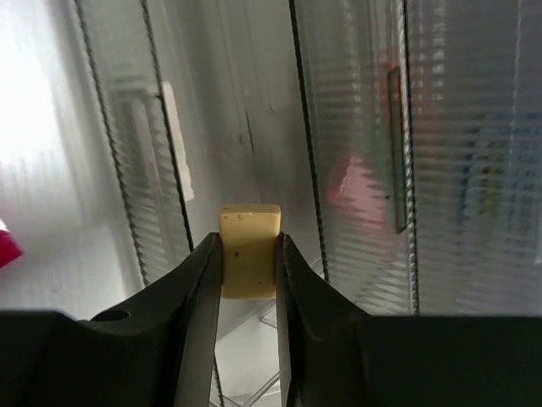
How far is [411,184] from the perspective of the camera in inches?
6.71

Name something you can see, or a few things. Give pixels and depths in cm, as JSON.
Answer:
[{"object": "small yellow block", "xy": [251, 244], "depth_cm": 13.9}, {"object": "ribbed drawer fronts", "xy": [347, 121], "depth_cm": 17.9}]

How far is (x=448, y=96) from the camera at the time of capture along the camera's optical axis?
14.7 centimetres

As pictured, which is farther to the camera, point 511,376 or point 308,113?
point 308,113

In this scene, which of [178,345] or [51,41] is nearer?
[178,345]

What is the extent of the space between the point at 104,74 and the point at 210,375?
0.432 ft

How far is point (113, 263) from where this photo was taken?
188 mm

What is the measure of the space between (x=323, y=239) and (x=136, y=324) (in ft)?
0.522

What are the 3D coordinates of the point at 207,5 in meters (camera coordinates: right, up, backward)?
(-0.033, 0.104, -0.206)

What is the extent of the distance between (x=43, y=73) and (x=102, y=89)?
24 millimetres

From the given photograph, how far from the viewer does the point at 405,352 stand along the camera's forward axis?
32 millimetres

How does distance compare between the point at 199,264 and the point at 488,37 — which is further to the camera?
the point at 488,37

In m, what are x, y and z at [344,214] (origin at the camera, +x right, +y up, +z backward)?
(0.037, -0.006, -0.202)

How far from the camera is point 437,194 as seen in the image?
0.165 metres

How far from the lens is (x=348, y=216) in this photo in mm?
200

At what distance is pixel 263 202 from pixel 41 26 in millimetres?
153

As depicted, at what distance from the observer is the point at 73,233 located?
17.2 cm

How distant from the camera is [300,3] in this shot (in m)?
0.172
